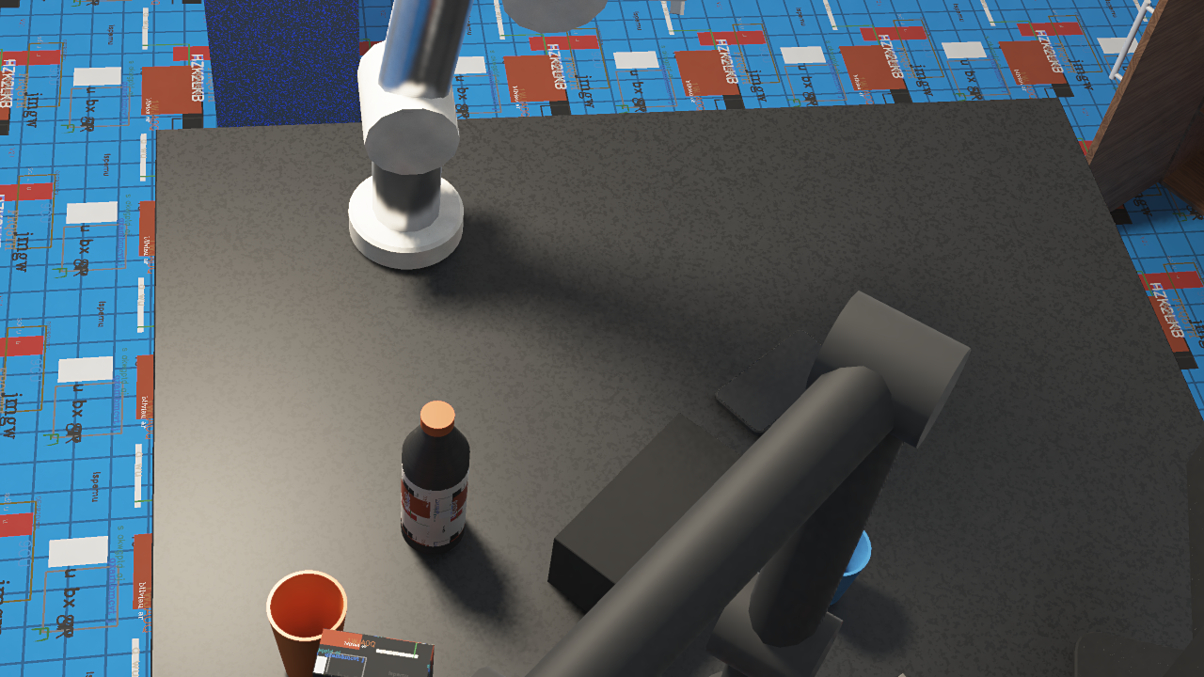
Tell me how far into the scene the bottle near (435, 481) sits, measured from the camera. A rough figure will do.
150 cm
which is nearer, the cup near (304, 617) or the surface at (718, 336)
The cup near (304, 617)
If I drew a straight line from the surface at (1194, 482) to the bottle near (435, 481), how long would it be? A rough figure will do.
73 cm
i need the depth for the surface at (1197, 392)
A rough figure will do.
293 cm
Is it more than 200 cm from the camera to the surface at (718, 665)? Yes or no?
No
